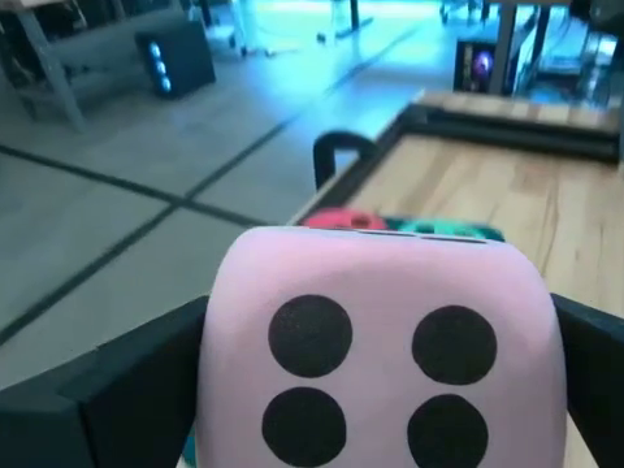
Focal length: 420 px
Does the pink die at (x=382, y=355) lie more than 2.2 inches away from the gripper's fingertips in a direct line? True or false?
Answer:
False.
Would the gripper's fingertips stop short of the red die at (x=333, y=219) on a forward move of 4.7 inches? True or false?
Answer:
True.
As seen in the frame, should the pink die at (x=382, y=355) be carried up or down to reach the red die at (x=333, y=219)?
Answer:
Up.
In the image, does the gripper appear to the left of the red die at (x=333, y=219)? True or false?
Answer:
False.
